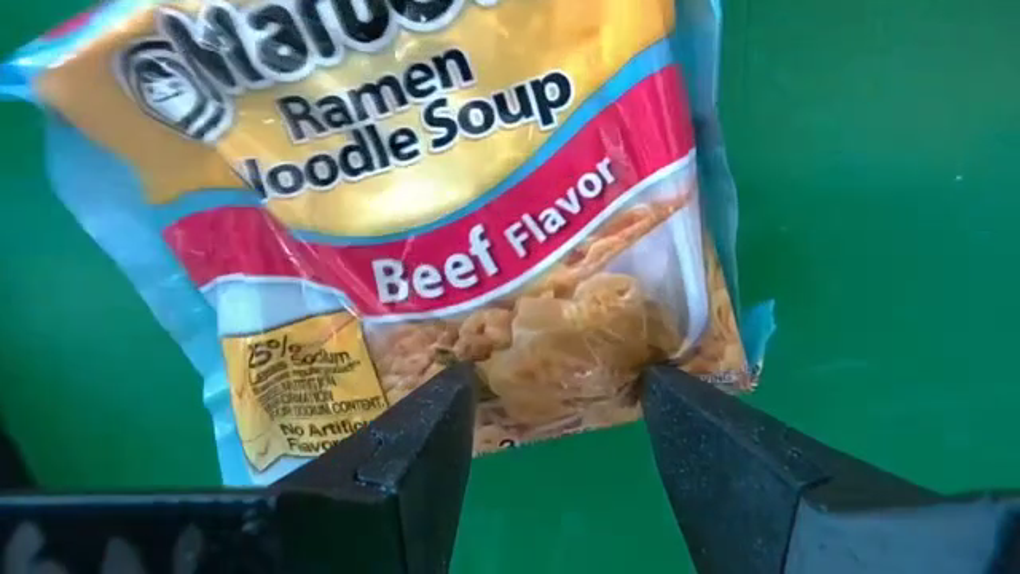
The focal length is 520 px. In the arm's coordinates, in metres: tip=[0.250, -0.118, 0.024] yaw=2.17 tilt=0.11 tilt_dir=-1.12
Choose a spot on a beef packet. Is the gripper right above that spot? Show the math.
Beef packet: at (376, 180)
Spot straight below the gripper: (562, 382)
Error right in the image ≈ -0.034 m
Error up in the image ≈ 0.043 m
Image right, in the arm's axes = (cos(yaw), sin(yaw)) = (cos(2.17), sin(2.17)) = (-0.564, 0.826)
Image up, in the arm's axes = (-sin(yaw), cos(yaw)) = (-0.826, -0.564)
Move = error right * image right + error up * image up = -0.034 * (-0.564, 0.826) + 0.043 * (-0.826, -0.564) = (-0.016, -0.052) m
Target = tip + move = (0.250, -0.118) + (-0.016, -0.052) = (0.234, -0.170) m
Length of the move = sqrt((-0.016)^2 + (-0.052)^2) = 0.054 m
Lined up (within 0.02 m)? 0.054 >= 0.02, so no
